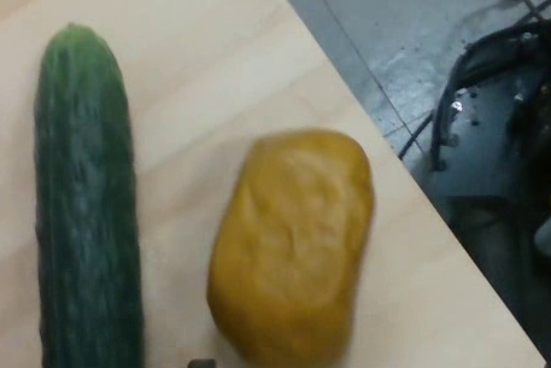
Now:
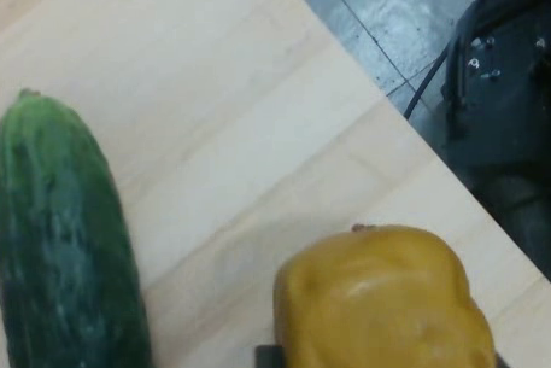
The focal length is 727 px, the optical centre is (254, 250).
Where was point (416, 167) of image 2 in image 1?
[344, 110]
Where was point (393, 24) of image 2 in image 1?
[398, 75]
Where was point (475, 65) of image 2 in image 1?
[457, 108]
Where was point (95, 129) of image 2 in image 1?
[118, 61]
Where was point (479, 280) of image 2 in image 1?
[379, 194]
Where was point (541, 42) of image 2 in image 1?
[520, 97]
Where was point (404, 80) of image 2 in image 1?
[403, 124]
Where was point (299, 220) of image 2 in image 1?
[256, 139]
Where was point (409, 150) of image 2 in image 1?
[341, 98]
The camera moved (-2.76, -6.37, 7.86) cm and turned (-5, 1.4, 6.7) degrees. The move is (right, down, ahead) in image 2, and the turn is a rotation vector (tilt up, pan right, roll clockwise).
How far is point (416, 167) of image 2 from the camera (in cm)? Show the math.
In image 1: (344, 110)
Lens distortion: small
Corrected for the turn = (344, 110) rotated by (5, -1.4, -6.7) degrees = (307, 35)
Shift in y = 35 - 167 = -132 px
Pixels from centre = 35 - 250 = -215 px
Depth = (focal length * move down - pixels from centre * move ahead) / shift = (727 * (-6.37) - (-215) * 7.86) / (-132) = (-4630.99 - (-1689.9)) / (-132) = -2941.09 / (-132) = 22.3 cm
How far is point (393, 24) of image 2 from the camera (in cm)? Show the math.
In image 1: (398, 75)
Lens distortion: small
Corrected for the turn = (398, 75) rotated by (5, -1.4, -6.7) degrees = (358, -8)
Shift in x = 358 - 393 = -35 px
Pixels from centre = 358 - 254 = 104 px
Depth = (focal length * move right - pixels from centre * move ahead) / shift = (727 * (-2.76) - 104 * 7.86) / (-35) = (-2006.52 - 817.44) / (-35) = -2823.96 / (-35) = 80.7 cm
